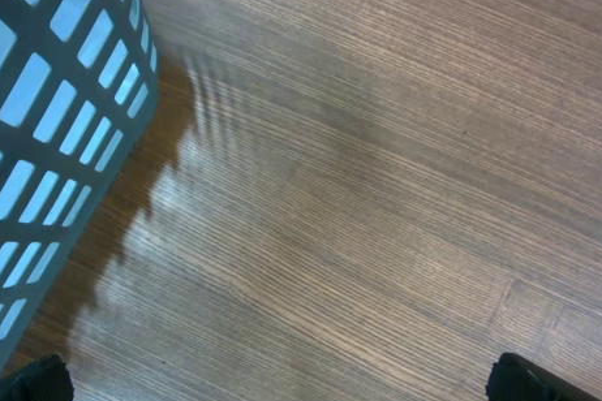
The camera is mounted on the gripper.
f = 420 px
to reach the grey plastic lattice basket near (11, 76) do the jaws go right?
No.
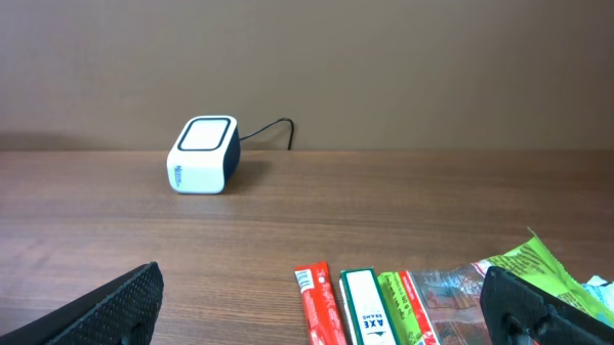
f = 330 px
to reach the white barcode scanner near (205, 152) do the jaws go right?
No.
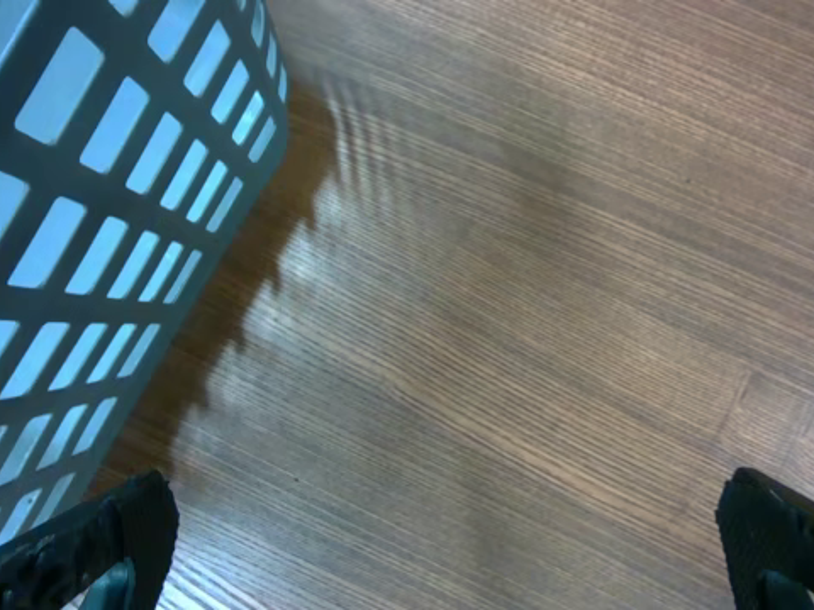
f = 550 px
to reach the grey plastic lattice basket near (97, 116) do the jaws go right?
No.
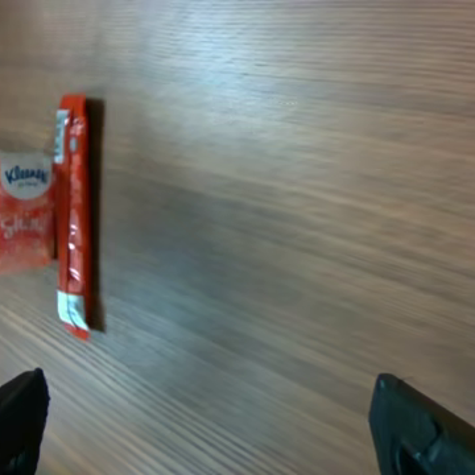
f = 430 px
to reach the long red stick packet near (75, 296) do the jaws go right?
No.
